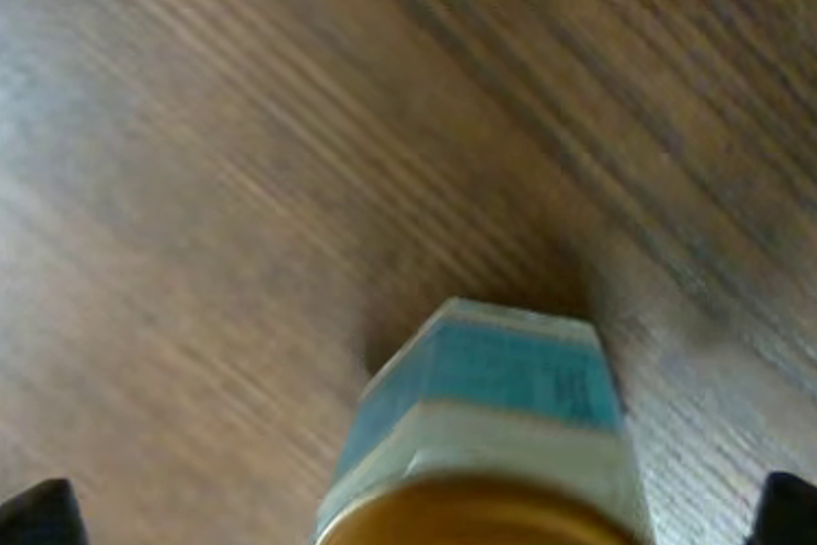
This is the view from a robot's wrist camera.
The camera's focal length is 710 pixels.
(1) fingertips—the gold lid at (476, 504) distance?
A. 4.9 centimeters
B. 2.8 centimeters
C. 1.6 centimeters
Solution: B.
